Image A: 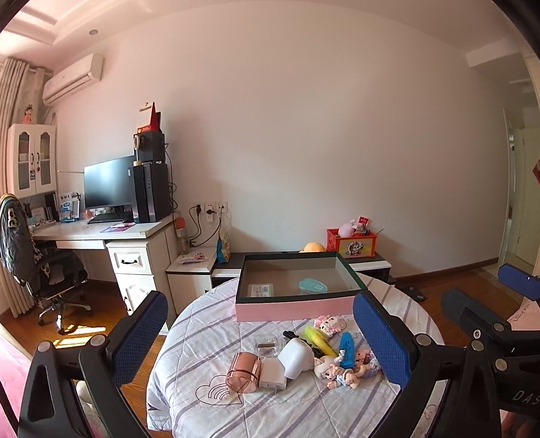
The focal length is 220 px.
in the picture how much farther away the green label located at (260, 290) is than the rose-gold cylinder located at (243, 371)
0.23 meters.

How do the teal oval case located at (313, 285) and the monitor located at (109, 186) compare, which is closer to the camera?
The teal oval case.

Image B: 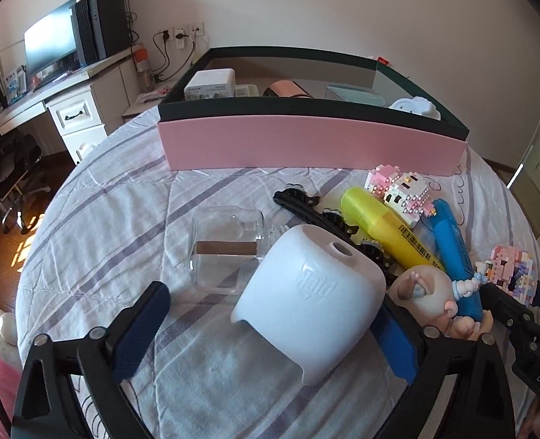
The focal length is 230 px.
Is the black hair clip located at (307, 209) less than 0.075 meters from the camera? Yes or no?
No.

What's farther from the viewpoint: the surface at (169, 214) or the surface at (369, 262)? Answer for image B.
The surface at (169, 214).

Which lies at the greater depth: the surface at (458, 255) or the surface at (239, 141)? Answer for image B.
The surface at (239, 141).

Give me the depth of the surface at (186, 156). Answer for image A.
1.48 meters.

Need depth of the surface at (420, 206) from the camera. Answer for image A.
1.62 meters.

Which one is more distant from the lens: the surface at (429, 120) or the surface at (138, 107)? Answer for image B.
The surface at (138, 107).

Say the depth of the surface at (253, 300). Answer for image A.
0.41 meters.

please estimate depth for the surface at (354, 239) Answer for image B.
0.13 meters.

